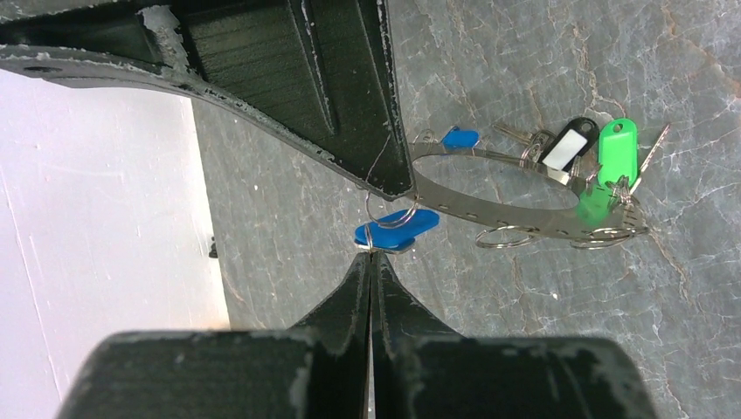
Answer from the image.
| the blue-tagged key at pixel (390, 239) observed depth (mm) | 157 |
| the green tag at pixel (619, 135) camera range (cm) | 23.2 |
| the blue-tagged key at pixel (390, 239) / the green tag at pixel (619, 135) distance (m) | 0.173 |
